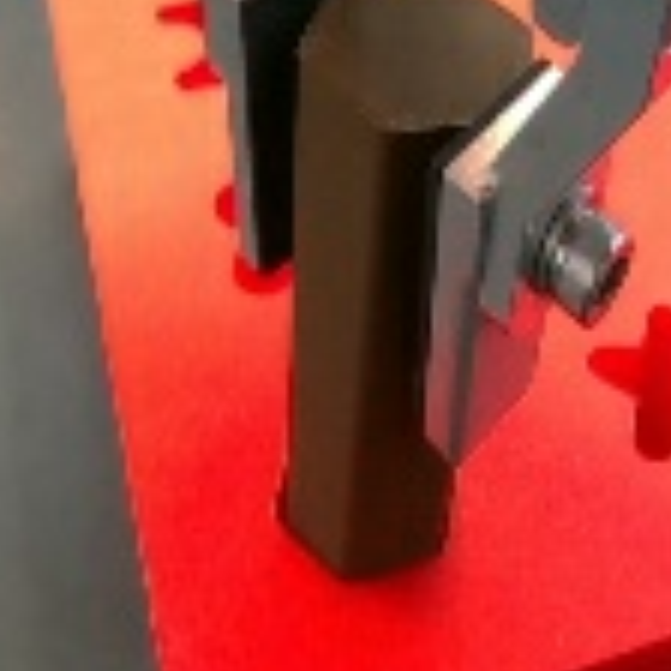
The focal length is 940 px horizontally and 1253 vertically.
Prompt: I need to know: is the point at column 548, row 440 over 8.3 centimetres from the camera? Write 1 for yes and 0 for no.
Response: 1

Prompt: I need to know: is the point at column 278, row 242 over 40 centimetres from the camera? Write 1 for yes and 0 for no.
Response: 0

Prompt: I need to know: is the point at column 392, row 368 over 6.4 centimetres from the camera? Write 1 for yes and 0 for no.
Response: 1

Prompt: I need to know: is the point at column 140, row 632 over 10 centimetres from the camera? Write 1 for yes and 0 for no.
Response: 1

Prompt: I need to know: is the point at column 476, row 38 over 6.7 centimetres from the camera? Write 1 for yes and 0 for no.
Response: 1

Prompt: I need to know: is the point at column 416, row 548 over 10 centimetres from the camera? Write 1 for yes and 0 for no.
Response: 1

